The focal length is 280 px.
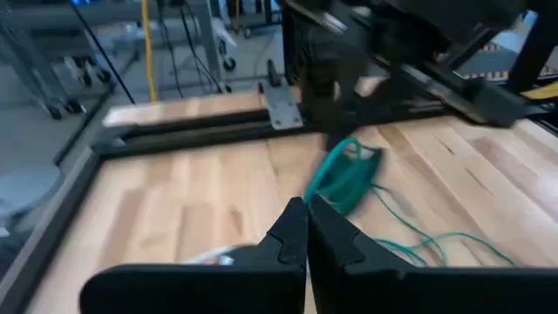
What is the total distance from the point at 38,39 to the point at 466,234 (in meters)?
2.613

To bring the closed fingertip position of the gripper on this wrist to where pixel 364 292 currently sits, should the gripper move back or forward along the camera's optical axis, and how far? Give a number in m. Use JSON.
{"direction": "back", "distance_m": 0.060}

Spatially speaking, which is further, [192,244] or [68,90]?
[68,90]

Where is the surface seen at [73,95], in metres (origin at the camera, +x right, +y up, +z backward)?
(-1.727, 0.534, -2.324)

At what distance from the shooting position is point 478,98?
181 mm

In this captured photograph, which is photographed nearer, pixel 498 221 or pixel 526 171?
pixel 498 221

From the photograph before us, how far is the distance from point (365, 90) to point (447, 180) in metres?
0.273

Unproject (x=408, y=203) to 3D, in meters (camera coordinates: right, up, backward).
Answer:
(0.162, -0.056, -0.359)

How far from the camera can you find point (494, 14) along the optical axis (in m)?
0.132

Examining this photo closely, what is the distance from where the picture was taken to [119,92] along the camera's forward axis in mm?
2364

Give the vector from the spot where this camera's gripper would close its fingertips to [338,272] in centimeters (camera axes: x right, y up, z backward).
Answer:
(0.3, -0.6, 4.6)

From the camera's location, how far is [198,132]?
0.486 metres

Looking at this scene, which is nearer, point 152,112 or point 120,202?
point 120,202

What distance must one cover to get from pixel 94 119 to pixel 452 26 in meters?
2.385

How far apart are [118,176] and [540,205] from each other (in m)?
0.575

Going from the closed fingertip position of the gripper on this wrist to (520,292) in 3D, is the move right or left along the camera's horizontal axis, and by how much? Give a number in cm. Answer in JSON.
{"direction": "right", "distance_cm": 2.0}

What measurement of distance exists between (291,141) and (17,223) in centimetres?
157.5

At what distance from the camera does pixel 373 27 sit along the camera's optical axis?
18.2 centimetres

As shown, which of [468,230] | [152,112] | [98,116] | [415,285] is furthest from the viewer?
[98,116]

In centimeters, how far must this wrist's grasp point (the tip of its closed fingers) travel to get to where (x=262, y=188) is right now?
28.7

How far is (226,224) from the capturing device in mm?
350

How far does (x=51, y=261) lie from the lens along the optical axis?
1.049ft

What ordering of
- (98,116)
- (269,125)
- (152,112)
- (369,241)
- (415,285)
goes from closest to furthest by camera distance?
1. (415,285)
2. (369,241)
3. (269,125)
4. (152,112)
5. (98,116)

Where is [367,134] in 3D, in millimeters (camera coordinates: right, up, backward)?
(145, 42, -474)

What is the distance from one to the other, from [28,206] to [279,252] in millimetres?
1849

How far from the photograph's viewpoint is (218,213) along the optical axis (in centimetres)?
36.5

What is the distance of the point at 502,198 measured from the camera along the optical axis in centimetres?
35.6
